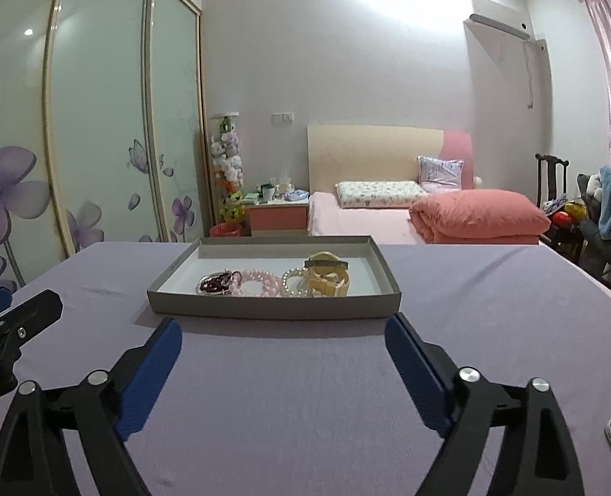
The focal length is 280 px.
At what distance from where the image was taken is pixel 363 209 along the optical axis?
6.177 feet

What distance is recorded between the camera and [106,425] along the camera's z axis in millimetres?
45

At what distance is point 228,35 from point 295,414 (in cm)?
266.4

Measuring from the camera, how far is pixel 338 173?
2.234m

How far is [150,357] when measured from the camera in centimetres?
7.6

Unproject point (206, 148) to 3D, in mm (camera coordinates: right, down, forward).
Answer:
(-842, -854, 2218)

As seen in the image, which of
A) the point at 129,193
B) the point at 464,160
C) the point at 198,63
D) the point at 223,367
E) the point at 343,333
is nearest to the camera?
the point at 223,367

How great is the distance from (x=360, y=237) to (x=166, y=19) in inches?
79.86

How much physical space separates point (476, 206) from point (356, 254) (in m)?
1.000

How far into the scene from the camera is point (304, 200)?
211.6 cm

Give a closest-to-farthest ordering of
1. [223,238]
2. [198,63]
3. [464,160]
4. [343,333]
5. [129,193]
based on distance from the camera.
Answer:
[343,333]
[223,238]
[129,193]
[198,63]
[464,160]

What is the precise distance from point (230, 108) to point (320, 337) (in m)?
2.310

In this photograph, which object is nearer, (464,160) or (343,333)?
(343,333)

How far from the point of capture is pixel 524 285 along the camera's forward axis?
36.8 centimetres

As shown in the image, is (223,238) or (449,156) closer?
(223,238)

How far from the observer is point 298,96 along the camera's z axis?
6.834ft

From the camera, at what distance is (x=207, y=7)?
174.8 cm

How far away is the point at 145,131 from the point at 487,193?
1.949 metres

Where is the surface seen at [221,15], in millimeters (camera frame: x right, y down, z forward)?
(-699, -2059, 1792)

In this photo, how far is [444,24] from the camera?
1.730 m

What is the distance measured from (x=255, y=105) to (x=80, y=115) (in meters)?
1.538

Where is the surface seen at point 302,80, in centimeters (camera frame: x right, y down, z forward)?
(-0.6, -137.0, 203.1)
